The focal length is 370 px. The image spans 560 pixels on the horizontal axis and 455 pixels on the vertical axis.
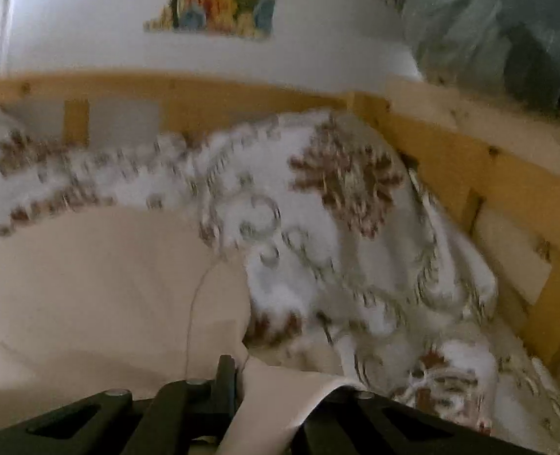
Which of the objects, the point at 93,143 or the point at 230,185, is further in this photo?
the point at 93,143

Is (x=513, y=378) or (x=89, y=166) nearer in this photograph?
(x=513, y=378)

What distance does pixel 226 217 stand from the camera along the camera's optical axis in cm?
41.2

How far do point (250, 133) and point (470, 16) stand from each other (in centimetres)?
35.6

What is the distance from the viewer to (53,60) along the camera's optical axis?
1.903 ft

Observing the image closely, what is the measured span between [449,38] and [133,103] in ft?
1.704

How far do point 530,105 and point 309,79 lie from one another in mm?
476

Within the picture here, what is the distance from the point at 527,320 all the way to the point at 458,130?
0.880ft

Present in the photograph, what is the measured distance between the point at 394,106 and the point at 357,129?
0.157 meters

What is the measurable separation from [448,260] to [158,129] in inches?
20.68

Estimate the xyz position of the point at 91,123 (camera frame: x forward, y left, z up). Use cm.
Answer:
(60.0, 34.1, 20.5)

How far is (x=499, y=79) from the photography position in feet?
0.998

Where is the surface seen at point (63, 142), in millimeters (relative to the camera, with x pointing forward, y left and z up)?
(584, 393, 172)

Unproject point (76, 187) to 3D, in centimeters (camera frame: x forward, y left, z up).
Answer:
(45.6, 28.1, 6.5)

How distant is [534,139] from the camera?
306 mm

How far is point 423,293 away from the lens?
341 mm

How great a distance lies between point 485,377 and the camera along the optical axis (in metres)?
0.175

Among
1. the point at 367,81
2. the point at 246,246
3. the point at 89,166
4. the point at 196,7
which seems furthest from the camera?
the point at 367,81

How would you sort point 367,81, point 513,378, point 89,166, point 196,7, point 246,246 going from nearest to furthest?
point 513,378, point 246,246, point 89,166, point 196,7, point 367,81

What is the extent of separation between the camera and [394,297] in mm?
338

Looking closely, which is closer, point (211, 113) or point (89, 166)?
point (89, 166)

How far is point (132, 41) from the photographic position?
605 millimetres

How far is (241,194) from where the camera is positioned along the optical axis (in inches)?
17.15
